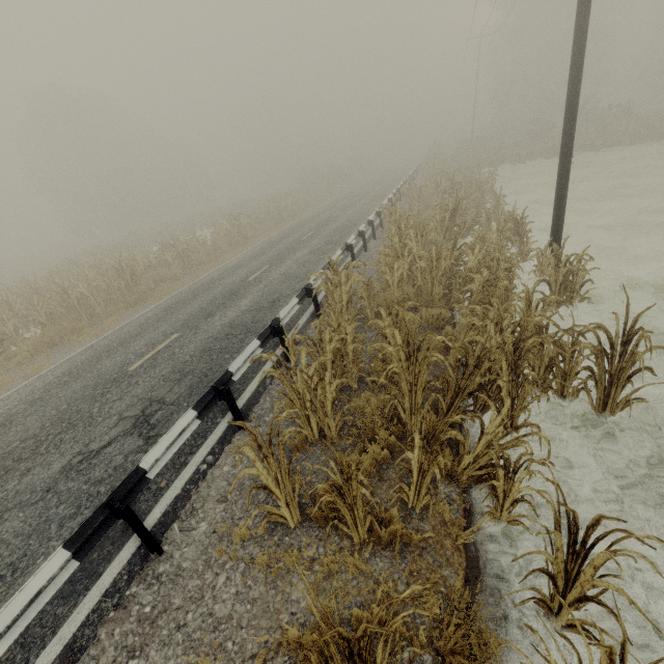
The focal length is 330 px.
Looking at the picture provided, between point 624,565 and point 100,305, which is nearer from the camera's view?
point 624,565

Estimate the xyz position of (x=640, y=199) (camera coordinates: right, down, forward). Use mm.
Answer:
(13684, -5865, 14719)

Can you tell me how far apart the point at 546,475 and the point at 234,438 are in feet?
14.9

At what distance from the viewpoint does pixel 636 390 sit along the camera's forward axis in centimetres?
439

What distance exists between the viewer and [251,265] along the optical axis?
1501 cm

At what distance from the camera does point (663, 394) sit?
5.13 metres

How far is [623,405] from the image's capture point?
4289mm

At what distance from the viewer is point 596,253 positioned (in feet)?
34.4

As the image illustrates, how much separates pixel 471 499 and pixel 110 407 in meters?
6.72

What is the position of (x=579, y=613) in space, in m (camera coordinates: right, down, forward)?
(2.18, 2.48, 2.92)

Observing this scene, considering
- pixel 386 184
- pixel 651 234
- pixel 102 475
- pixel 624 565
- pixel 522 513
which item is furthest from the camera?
pixel 386 184

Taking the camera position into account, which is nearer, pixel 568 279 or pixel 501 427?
pixel 501 427

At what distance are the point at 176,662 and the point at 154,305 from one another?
12158 mm

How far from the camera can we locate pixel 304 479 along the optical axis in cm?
448

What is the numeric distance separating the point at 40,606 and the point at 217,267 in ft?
52.2

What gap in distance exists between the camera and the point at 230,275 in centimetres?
1417

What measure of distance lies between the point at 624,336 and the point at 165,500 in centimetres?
632

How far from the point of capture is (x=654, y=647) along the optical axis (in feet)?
9.31

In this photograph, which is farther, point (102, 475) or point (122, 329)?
point (122, 329)

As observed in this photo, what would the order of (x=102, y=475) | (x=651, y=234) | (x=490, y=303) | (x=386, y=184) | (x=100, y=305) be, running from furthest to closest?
(x=386, y=184), (x=100, y=305), (x=651, y=234), (x=490, y=303), (x=102, y=475)

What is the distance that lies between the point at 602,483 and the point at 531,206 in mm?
17571
